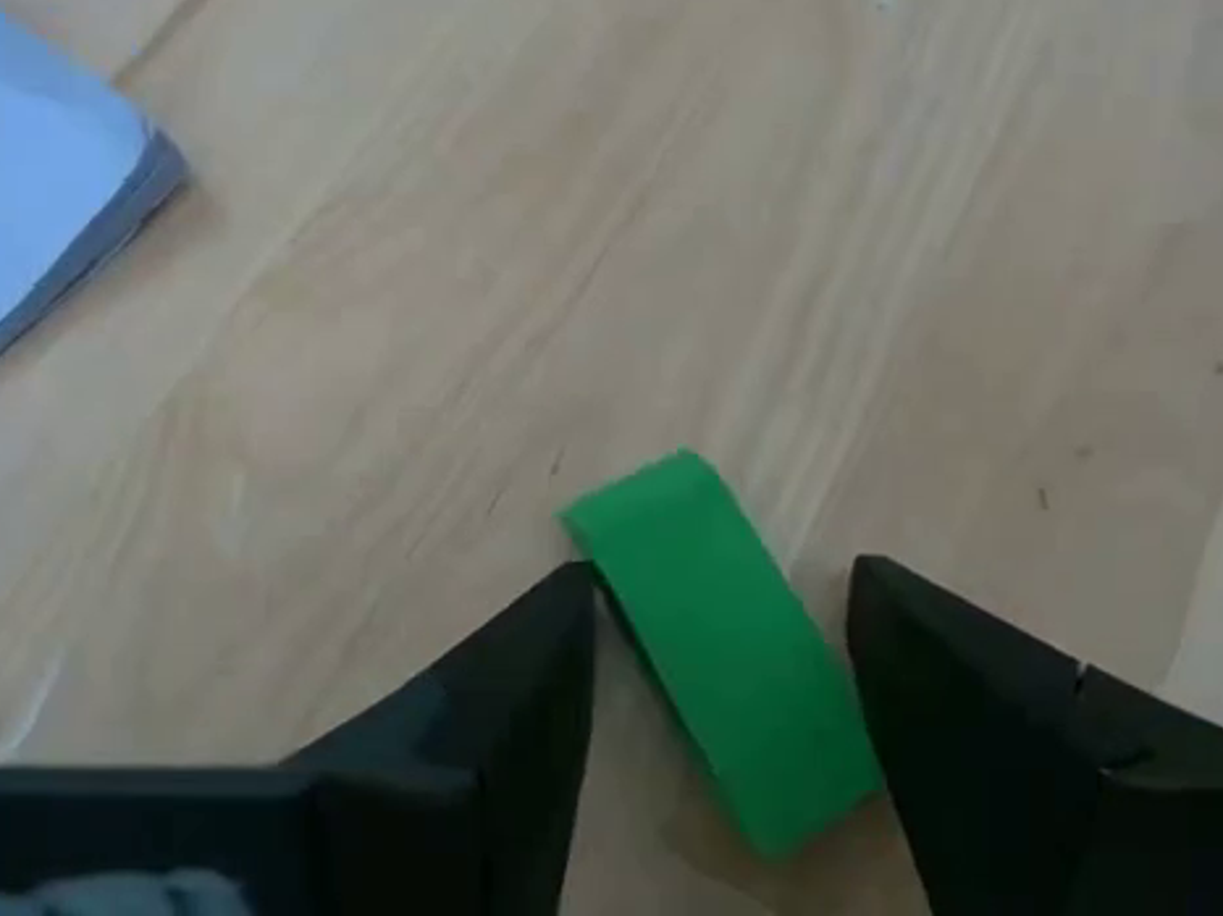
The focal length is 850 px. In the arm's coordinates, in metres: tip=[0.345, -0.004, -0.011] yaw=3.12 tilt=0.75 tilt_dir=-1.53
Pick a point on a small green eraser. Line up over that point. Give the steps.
Small green eraser: pixel (725, 652)
Going straight down, the gripper lands at: (719, 590)
Error right in the image ≈ 0.000 m
Error up in the image ≈ -0.008 m
Image right, in the arm's axes = (cos(yaw), sin(yaw)) = (cos(3.12), sin(3.12)) = (-1.000, 0.022)
Image up, in the arm's axes = (-sin(yaw), cos(yaw)) = (-0.022, -1.000)
Move = error right × image right + error up × image up = 0.000 × (-1.000, 0.022) + (-0.008) × (-0.022, -1.000) = (0.000, 0.008) m
Goal = tip + move = (0.345, -0.004) + (0.000, 0.008) = (0.345, 0.004) m
Length of the move = √(0.000² + 0.008²) = 0.008 m
Lined up to begin with (within 0.02 m)? 0.008 < 0.02, so yes
